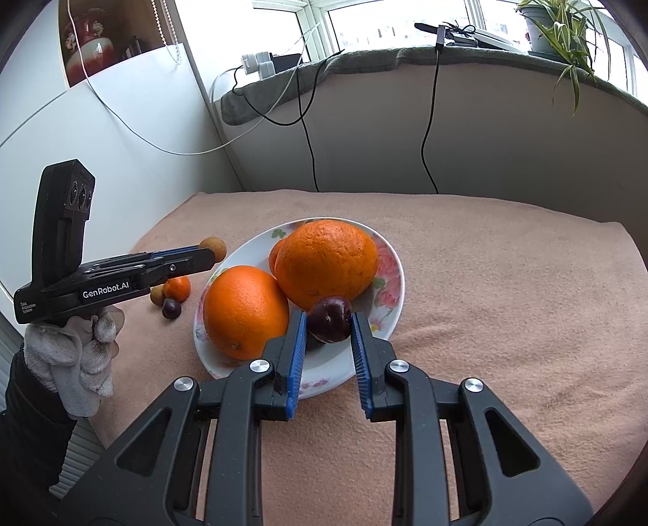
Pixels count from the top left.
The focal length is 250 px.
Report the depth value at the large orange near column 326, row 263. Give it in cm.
15.2 centimeters or so.
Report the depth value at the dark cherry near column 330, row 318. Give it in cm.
11.4 centimeters or so.
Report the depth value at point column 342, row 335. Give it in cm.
11.4 centimeters or so.
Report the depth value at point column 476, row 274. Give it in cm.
18.8 centimeters or so.
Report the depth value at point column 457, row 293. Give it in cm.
18.1 centimeters or so.
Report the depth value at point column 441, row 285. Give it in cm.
19.2 centimeters or so.
